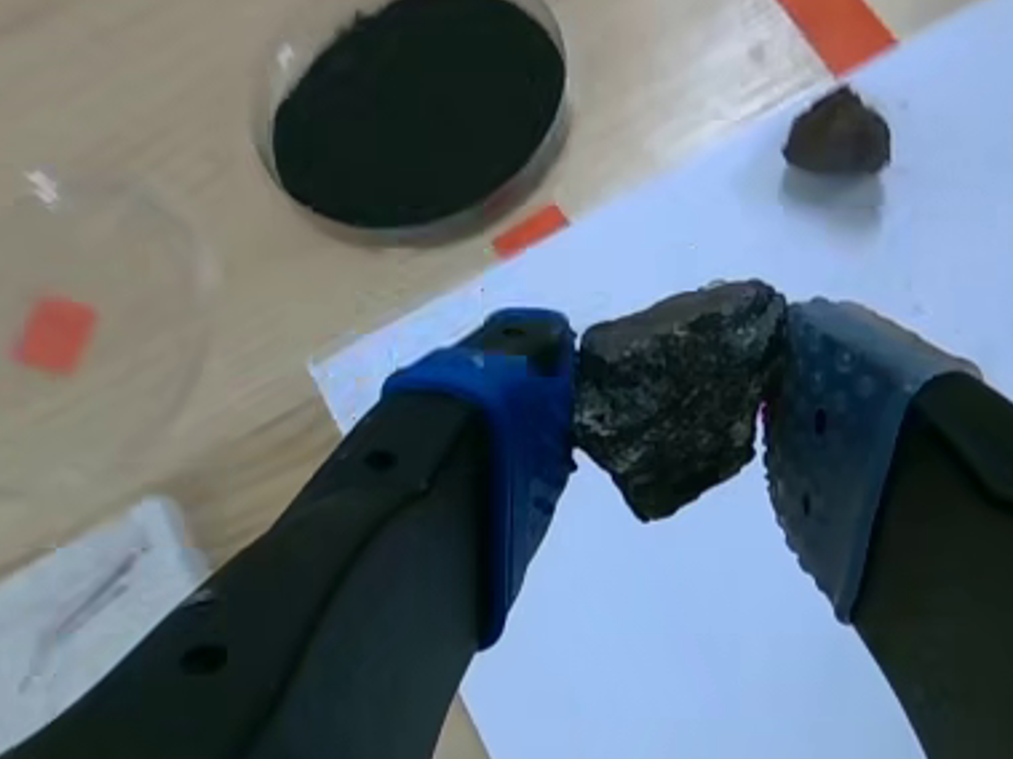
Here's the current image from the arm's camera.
The mineral has a width of 2.3 cm.
As far as I can tell, the mineral is 13.0 cm from the camera.
The 3D distance between the mineral at pixel x=682, y=383 and the card at pixel x=76, y=616 comes to 18.3 cm.
The card lies at roughly 24.5 cm from the camera.
